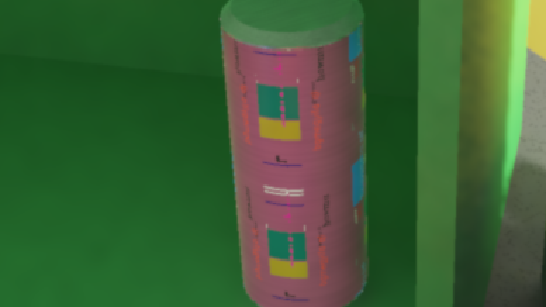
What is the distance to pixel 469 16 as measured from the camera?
0.33m

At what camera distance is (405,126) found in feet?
1.95

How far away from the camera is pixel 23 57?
26.66 inches

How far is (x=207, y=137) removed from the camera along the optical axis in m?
0.60

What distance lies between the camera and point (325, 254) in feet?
1.50

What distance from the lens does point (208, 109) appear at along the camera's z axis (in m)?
0.62

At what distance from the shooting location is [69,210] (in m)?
0.55
